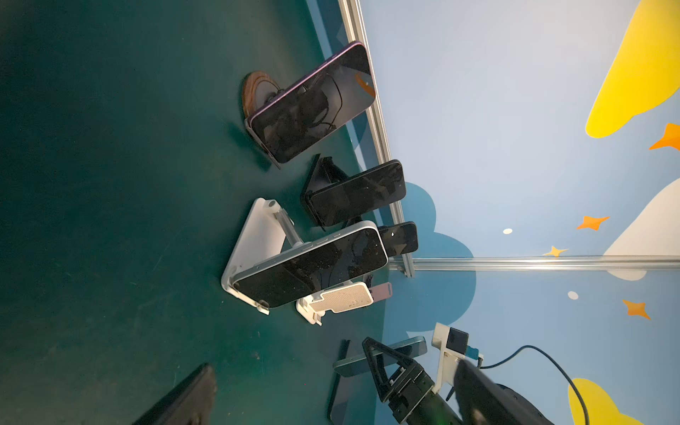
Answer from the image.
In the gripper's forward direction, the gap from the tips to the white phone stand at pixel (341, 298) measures 19.8 centimeters.
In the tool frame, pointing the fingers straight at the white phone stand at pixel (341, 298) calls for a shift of 0.8 centimeters to the right and 15.3 centimeters down.
